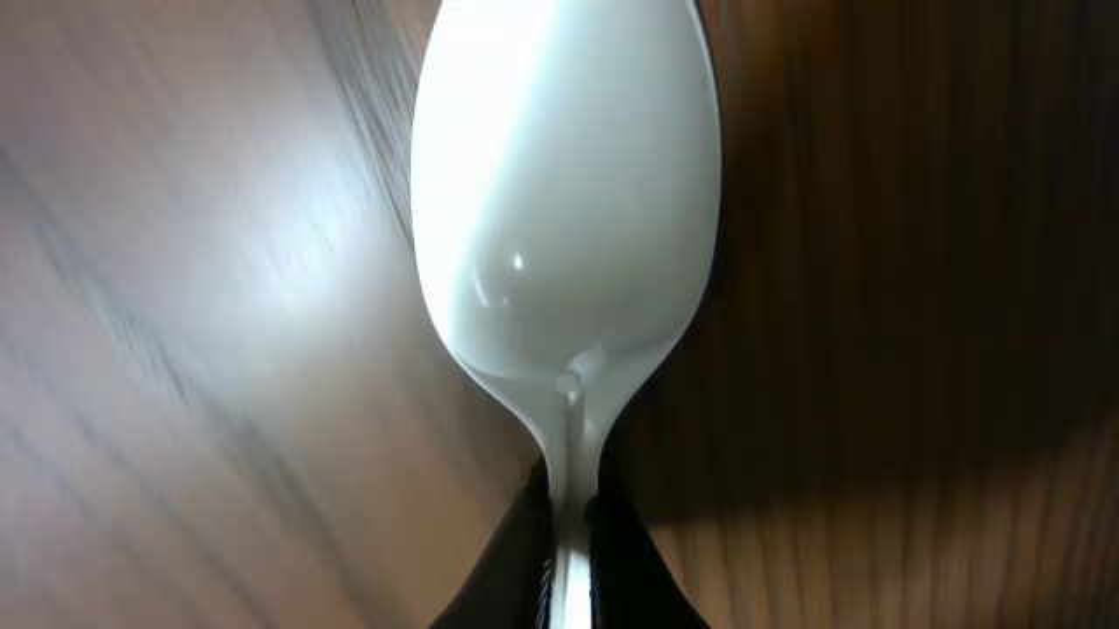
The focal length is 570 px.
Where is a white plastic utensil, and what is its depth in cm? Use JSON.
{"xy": [565, 130], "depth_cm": 6.6}
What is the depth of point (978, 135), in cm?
6.8
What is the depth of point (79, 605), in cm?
11.4
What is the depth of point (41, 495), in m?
0.099
